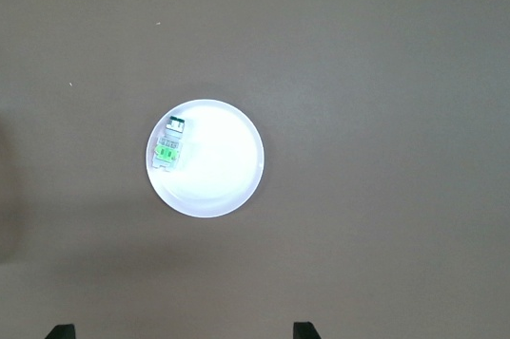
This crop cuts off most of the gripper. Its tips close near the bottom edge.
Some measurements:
What lateral offset separates the pink plate at pixel column 230, row 171 from the gripper's fingertips? Roughly is fine. right: 5cm
How far away does the pink plate at pixel column 230, row 171 sit from the point where this was shot? Roughly is fine. around 59cm
